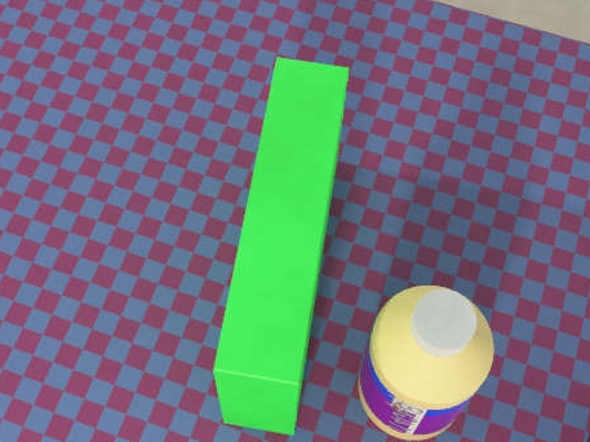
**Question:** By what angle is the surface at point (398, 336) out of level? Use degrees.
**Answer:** Approximately 55 degrees

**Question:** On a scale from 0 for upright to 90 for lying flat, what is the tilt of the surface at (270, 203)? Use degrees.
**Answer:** Approximately 90 degrees

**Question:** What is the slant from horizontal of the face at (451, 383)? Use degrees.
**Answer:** Approximately 55 degrees

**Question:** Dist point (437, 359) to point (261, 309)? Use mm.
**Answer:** Approximately 89 mm

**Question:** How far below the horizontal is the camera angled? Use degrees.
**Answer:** Approximately 66 degrees

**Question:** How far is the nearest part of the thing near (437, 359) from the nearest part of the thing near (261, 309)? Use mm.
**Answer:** Approximately 33 mm

